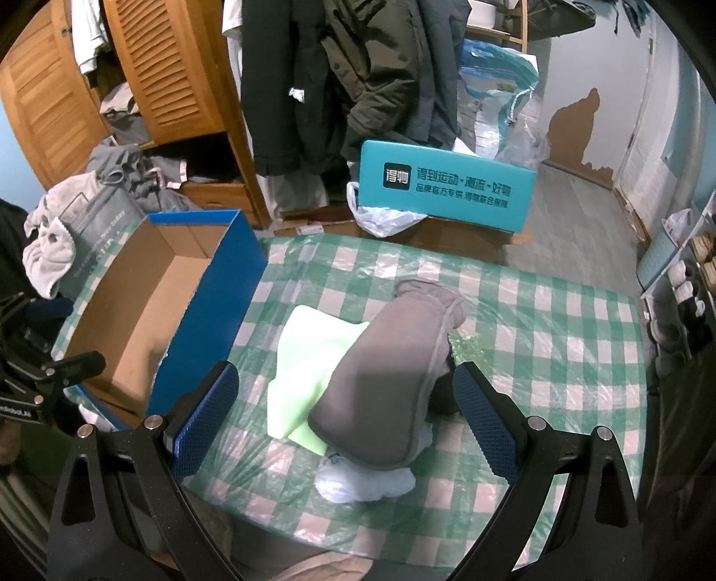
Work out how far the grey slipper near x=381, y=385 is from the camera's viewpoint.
It's 9.3 inches away.

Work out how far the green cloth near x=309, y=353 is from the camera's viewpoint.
It's 12.7 inches away.

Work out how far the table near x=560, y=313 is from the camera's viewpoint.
It's 12.3 inches away.

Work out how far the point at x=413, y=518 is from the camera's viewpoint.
It's 8.1 inches away.

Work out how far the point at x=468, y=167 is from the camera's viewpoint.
It's 17.2 inches away.

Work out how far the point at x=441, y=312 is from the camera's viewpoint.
It's 11.2 inches away.

